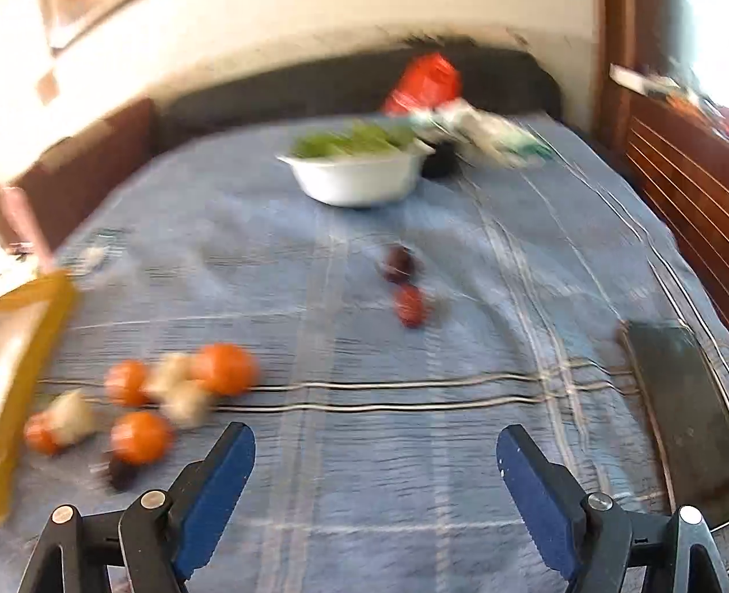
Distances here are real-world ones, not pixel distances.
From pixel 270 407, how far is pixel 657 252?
0.36 meters

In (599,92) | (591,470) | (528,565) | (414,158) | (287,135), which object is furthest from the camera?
(599,92)

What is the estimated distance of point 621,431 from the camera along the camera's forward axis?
0.15 meters

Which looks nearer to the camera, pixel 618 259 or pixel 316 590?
pixel 316 590

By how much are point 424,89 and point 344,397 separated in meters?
1.02

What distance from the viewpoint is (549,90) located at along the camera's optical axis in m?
1.18

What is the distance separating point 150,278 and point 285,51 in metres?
1.59

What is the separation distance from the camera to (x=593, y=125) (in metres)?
1.22

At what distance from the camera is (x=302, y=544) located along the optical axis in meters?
0.14

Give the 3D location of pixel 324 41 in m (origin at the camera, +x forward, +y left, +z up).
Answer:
(1.361, 0.196, 1.219)

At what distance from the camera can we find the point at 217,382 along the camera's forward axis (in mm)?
198

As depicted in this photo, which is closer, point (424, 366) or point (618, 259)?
point (424, 366)

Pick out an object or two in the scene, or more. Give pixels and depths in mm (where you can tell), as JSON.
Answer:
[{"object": "oranges", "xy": [223, 369], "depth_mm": 199}, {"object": "phone", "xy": [685, 417]}, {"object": "plum", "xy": [399, 264], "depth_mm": 266}, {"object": "tray", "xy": [43, 313]}]

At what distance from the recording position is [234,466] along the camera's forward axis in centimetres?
8.7

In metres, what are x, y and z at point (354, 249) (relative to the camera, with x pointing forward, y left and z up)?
(0.314, 0.008, 0.041)

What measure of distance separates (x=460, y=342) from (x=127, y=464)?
235 mm

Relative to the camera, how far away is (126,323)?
0.945 feet

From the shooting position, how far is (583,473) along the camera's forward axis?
5.63 inches
